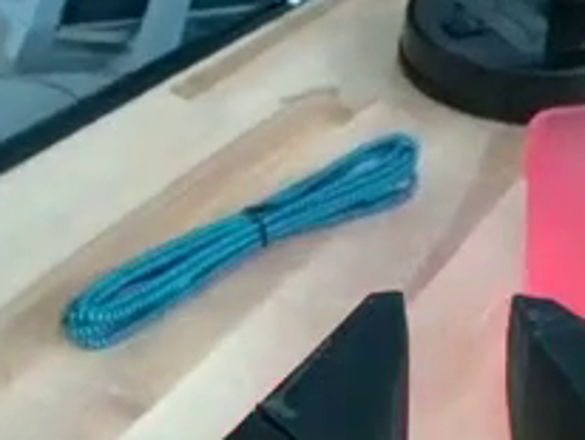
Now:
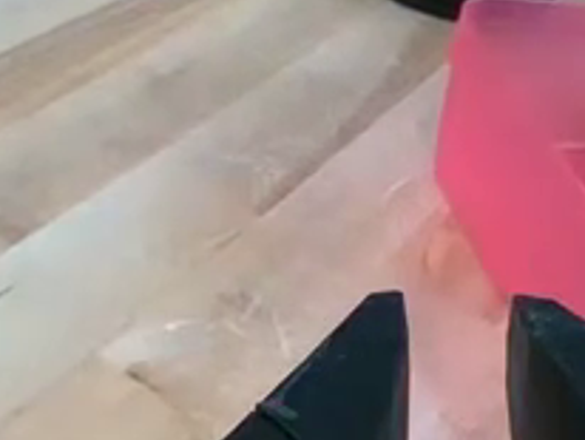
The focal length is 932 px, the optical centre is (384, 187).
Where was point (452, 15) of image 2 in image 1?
[524, 124]
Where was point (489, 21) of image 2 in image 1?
[558, 134]
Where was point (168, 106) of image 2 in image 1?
[263, 259]
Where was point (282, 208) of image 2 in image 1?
hidden
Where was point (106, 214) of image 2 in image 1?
[216, 378]
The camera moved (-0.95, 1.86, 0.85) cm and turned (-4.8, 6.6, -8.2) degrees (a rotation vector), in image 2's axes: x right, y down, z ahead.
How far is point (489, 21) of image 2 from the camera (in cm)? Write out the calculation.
Same point in image 1: (558, 134)
Lens distortion: small
With the camera's turn undone = (558, 134) rotated by (4.8, -6.6, 8.2) degrees = (461, 74)
Disparity in y = 74 - 21 = 53 px
Pixels from centre = 74 - 187 = -113 px
Depth = (focal length * move down - pixels from centre * move ahead) / disparity = (932 * 1.86 - (-113) * 0.85) / 53 = (1733.52 - (-96.05)) / 53 = 1829.57 / 53 = 34.5 cm
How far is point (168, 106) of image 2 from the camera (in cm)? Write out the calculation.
Same point in image 1: (263, 259)
Lens distortion: small
With the camera's turn undone = (263, 259) rotated by (4.8, -6.6, 8.2) degrees = (149, 156)
Disparity in y = 156 - 106 = 50 px
Pixels from centre = 156 - 187 = -31 px
Depth = (focal length * move down - pixels from centre * move ahead) / disparity = (932 * 1.86 - (-31) * 0.85) / 50 = (1733.52 - (-26.35)) / 50 = 1759.87 / 50 = 35.2 cm
